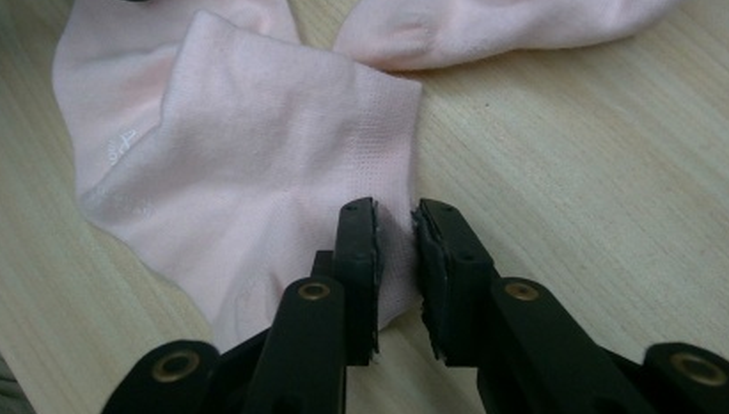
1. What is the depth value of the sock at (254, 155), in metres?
Somewhere near 0.092 metres.
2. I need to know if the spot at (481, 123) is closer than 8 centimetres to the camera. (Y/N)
N.
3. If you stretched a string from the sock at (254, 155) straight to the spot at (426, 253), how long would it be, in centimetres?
approx 4.6 centimetres
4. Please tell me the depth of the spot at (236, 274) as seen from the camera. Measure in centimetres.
Depth: 9.4 centimetres.
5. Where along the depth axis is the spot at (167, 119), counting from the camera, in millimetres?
It's 85 millimetres away.
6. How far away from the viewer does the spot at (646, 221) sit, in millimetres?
It's 109 millimetres away.
